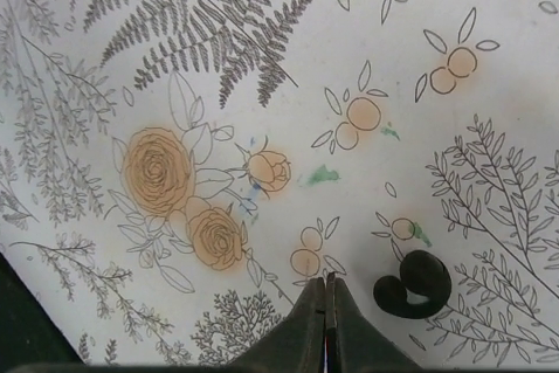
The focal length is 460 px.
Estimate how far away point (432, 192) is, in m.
0.158
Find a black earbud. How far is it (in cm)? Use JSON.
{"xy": [426, 276], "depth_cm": 15.9}
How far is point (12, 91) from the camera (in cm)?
23.0
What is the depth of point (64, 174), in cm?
22.5
